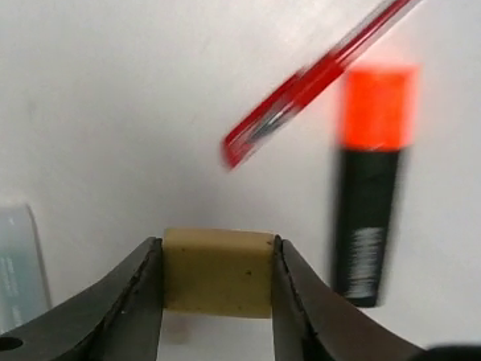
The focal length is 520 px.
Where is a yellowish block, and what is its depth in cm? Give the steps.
Pixel: (218, 271)
Edge pixels: (214, 314), (219, 231)
Span in pixels = √((219 − 214)² + (314 − 231)²) = 83 px
Actual span ≈ 2.4 cm
Distance = focal length × actual span / span in pixels = 520 × 2.4 / 83 = 15.0 cm
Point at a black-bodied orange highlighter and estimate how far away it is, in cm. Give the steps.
Pixel: (377, 117)
Edge pixels: (337, 182), (395, 187)
Span in pixels = √((395 − 337)² + (187 − 182)²) = 58 px
Actual span ≈ 2.5 cm
Distance = focal length × actual span / span in pixels = 520 × 2.5 / 58 = 22.4 cm
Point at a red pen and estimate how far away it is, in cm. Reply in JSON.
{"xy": [291, 97], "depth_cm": 22.3}
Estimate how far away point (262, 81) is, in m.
0.224
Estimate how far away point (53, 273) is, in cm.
23.9
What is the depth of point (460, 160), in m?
0.233
